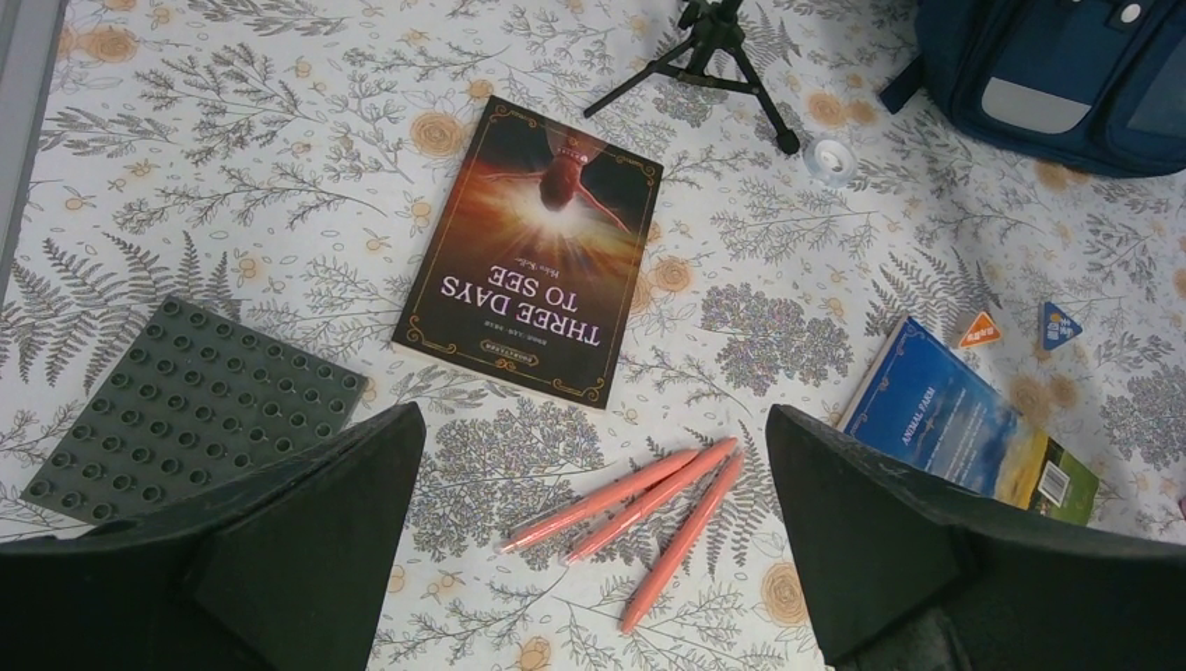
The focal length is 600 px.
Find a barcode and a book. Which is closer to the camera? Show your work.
Barcode: pixel (1056, 481), depth ≈ 48.0 cm
Book: pixel (516, 308), depth ≈ 41.0 cm
Depths: 41.0 < 48.0
Answer: book
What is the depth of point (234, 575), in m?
0.075
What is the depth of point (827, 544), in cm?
10.7
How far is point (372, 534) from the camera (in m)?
0.119
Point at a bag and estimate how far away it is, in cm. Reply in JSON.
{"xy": [1052, 76], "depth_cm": 54.2}
